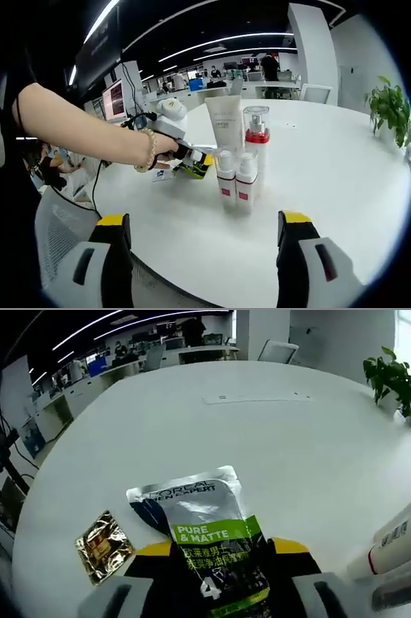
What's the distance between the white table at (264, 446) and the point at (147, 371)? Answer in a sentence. In the real scene, the white table at (264, 446) and the point at (147, 371) are separated by 188.8cm, point to point.
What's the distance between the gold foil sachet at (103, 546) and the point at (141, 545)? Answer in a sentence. In the real scene, the gold foil sachet at (103, 546) and the point at (141, 545) are separated by 4.5cm, point to point.
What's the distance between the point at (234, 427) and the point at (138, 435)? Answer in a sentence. In the real scene, the point at (234, 427) and the point at (138, 435) are separated by 15.7cm, point to point.
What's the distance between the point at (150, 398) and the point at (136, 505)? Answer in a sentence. In the real scene, the point at (150, 398) and the point at (136, 505) are separated by 33.0cm, point to point.
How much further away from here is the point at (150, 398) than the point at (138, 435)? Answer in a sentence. The distance from the camera to the point at (150, 398) exceeds that to the point at (138, 435) by 12.7cm.
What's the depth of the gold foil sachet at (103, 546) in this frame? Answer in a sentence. The photo places the gold foil sachet at (103, 546) at a depth of 12.0cm.
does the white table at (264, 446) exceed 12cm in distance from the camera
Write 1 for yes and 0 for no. 1
